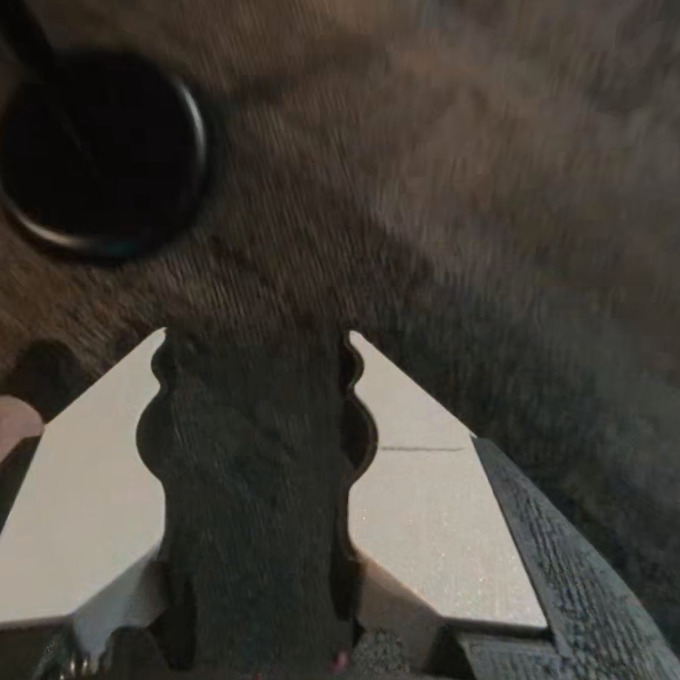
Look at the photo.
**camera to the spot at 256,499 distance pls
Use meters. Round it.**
about 0.48 m

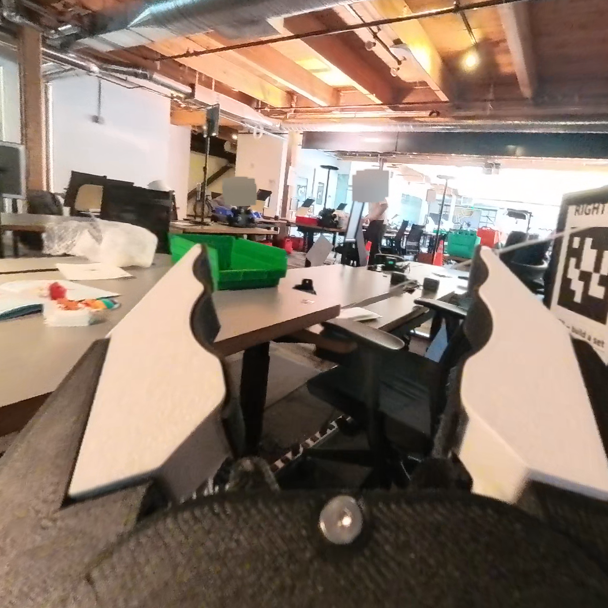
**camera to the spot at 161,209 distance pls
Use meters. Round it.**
about 2.61 m

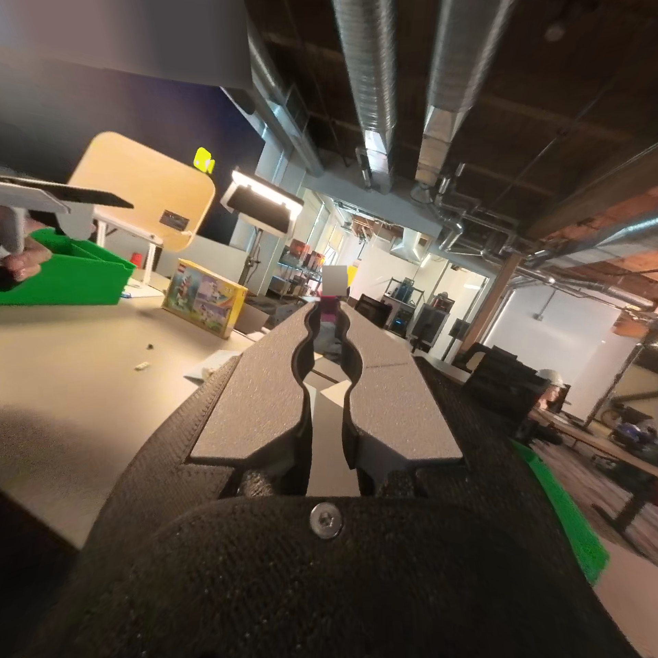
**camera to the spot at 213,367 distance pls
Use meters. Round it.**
about 0.54 m

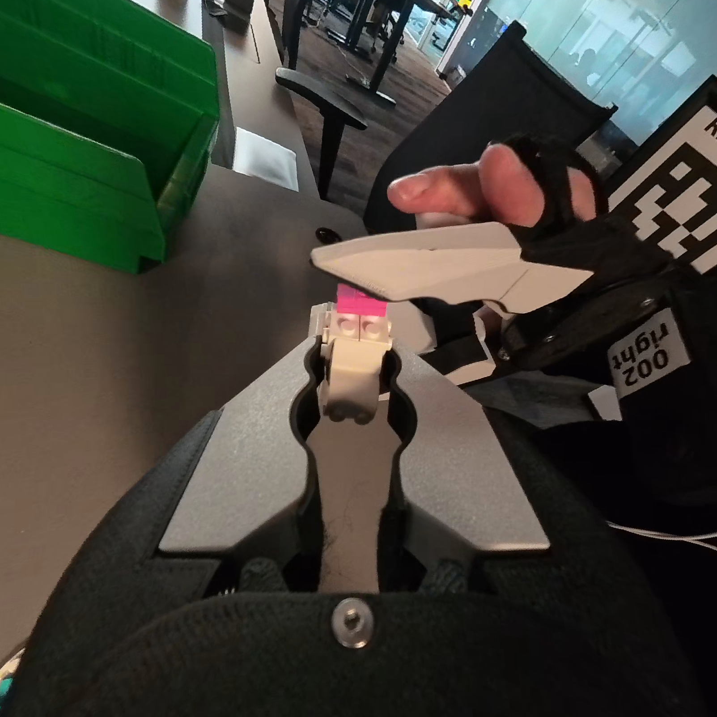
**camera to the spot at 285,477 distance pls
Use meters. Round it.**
about 0.07 m

